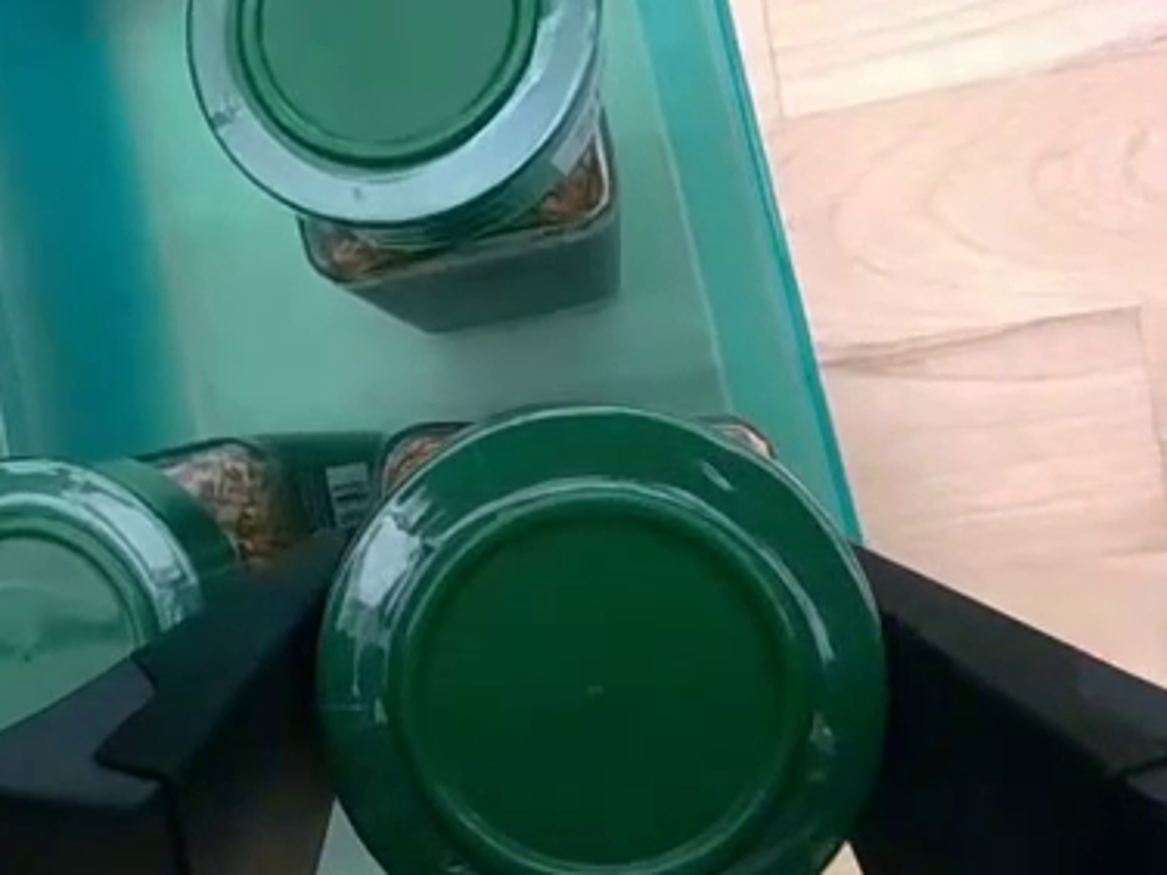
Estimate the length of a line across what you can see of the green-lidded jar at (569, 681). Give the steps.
True size ~ 4.4 cm
Endpoints: (318, 681), (883, 681)
Size in pixels = 883 - 318 = 565 px
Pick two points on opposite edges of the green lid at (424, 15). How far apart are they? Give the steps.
True size ~ 3.1 cm
Endpoints: (234, 15), (538, 15)
Size in pixels = 538 - 234 = 304 px
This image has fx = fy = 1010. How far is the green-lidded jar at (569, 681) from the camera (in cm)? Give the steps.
Distance = focal length * true size / size in pixels = 1010 * 4.4 / 565 = 7.9 cm
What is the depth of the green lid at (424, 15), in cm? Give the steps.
Distance = focal length * true size / size in pixels = 1010 * 3.1 / 304 = 10.3 cm
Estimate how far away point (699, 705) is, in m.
0.08
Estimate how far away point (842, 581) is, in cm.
7.7
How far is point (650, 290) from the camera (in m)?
0.20
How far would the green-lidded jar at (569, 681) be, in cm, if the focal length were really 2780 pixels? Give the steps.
Distance = focal length * true size / size in pixels = 2780 * 4.4 / 565 = 21.6 cm
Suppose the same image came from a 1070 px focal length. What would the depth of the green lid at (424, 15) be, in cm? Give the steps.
Distance = focal length * true size / size in pixels = 1070 * 3.1 / 304 = 10.9 cm
